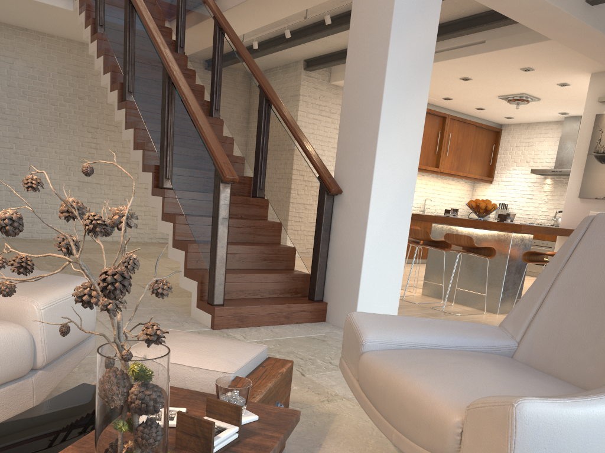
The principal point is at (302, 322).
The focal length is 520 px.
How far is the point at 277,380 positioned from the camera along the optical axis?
5.59 ft

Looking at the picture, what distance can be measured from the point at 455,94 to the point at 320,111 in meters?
2.14

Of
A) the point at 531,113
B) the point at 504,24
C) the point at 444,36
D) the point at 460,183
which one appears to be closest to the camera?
the point at 504,24

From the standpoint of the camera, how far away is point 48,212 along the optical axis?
7.74 meters

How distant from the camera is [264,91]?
14.8 ft

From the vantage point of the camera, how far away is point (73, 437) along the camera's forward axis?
4.11 feet

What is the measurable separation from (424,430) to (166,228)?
323 centimetres

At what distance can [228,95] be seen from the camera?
202 inches

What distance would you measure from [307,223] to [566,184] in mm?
7238

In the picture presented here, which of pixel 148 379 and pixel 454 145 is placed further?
pixel 454 145

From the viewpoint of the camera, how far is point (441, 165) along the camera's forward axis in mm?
9557

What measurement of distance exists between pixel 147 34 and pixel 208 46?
3.81 feet

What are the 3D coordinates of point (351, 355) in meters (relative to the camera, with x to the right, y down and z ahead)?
(0.19, 0.13, 1.99)

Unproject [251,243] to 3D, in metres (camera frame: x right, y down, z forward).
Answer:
(-0.43, -0.68, 4.42)

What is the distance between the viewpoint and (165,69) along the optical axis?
4023 mm

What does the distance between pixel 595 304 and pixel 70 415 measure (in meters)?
1.72

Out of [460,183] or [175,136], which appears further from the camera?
[460,183]

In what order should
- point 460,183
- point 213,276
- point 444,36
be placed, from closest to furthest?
point 213,276 < point 444,36 < point 460,183

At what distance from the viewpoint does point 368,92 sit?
3631 millimetres

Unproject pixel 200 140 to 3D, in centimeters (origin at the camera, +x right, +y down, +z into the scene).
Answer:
(-73, -130, 369)

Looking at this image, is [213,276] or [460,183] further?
[460,183]

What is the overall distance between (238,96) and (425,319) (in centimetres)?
377

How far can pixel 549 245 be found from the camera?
909 cm
